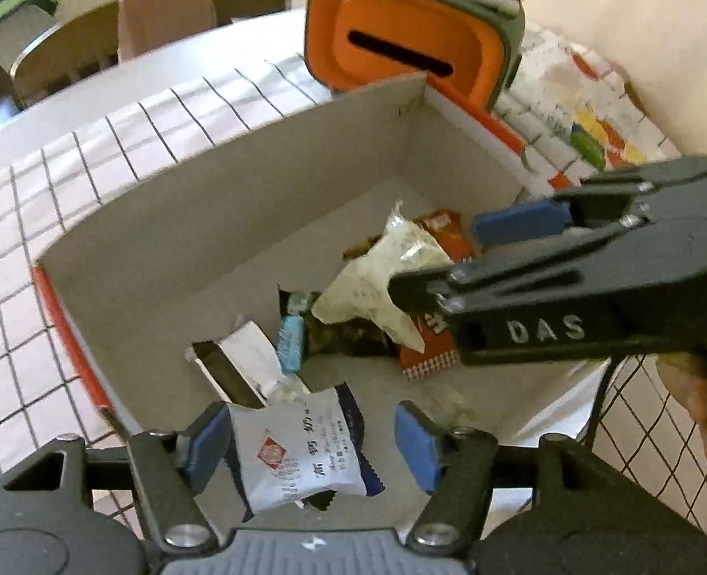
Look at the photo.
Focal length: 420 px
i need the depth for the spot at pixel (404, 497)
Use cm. about 22.9 centimeters
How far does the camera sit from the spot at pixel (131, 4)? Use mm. about 474 millimeters
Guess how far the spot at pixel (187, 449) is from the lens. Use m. about 0.091 meters
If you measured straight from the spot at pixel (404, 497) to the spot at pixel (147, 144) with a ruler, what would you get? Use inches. about 14.1 inches
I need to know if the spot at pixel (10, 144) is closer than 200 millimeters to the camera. no
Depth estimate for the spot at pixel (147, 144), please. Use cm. about 34.4 centimeters
